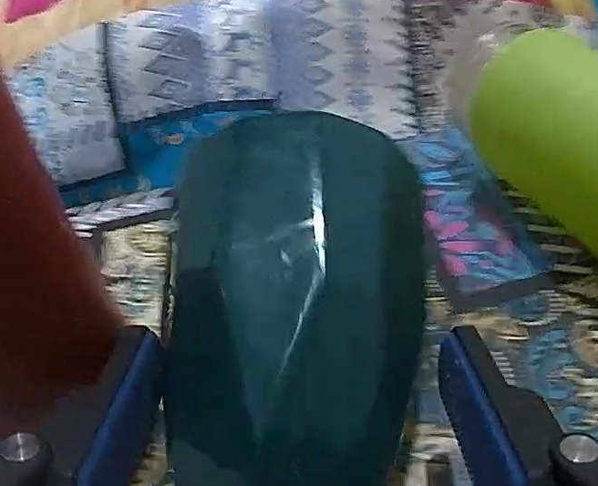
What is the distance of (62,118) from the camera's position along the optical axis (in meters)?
0.364

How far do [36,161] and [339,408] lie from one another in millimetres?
76

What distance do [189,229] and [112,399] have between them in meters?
0.049

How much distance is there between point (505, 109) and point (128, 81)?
272 millimetres

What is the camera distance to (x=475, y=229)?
200 mm

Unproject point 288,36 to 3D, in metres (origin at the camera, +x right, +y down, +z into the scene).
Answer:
(-0.008, -0.143, 0.372)

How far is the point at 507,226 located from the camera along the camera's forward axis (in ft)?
0.649

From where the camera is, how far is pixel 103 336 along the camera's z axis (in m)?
0.130

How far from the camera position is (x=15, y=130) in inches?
3.70

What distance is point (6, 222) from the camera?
93mm

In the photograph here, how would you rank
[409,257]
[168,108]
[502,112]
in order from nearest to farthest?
[409,257] < [502,112] < [168,108]

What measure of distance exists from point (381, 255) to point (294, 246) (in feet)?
0.062

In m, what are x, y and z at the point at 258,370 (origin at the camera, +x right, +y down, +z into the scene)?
(-0.007, 0.024, 0.102)

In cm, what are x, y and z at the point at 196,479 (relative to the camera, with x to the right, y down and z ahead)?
(-2.0, 4.6, 10.0)

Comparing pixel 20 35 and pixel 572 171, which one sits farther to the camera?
pixel 20 35

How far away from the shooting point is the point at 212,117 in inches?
14.48

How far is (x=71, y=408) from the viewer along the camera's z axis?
87 mm

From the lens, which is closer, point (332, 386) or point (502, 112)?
point (332, 386)

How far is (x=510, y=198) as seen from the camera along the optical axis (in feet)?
0.679

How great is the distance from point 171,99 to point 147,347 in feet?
0.953

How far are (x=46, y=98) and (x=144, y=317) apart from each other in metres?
0.256

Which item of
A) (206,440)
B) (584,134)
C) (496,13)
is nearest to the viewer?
(206,440)
